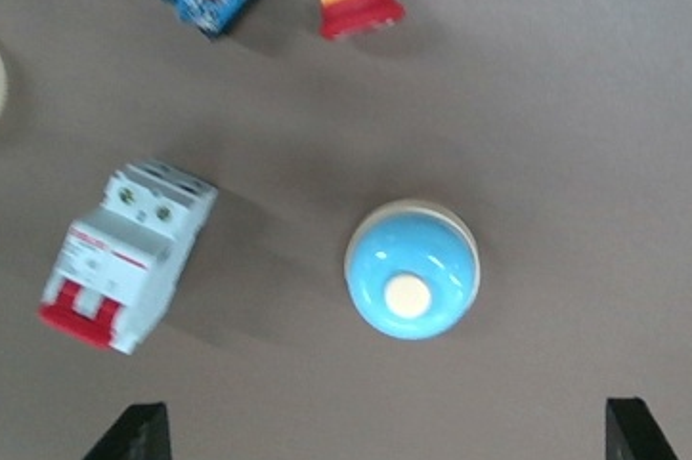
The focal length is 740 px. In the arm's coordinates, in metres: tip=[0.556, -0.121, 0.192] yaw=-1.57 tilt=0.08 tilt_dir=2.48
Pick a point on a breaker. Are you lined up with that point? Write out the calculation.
Breaker: pixel (121, 254)
Where the gripper would land: (428, 201)
Error right in the picture ≈ -0.123 m
Error up in the picture ≈ -0.008 m
Picture right, in the arm's axes = (cos(yaw), sin(yaw)) = (cos(-1.57), sin(-1.57)) = (0.001, -1.000)
Picture up, in the arm's axes = (-sin(yaw), cos(yaw)) = (1.000, 0.001)
Move = error right × picture right + error up × picture up = -0.123 × (0.001, -1.000) + (-0.008) × (1.000, 0.001) = (-0.008, 0.123) m
Goal = tip + move = (0.556, -0.121) + (-0.008, 0.123) = (0.548, 0.002) m
Distance to move = √((-0.008)² + 0.123²) = 0.123 m
Lined up (within 0.02 m)? 0.123 ≥ 0.02, so no
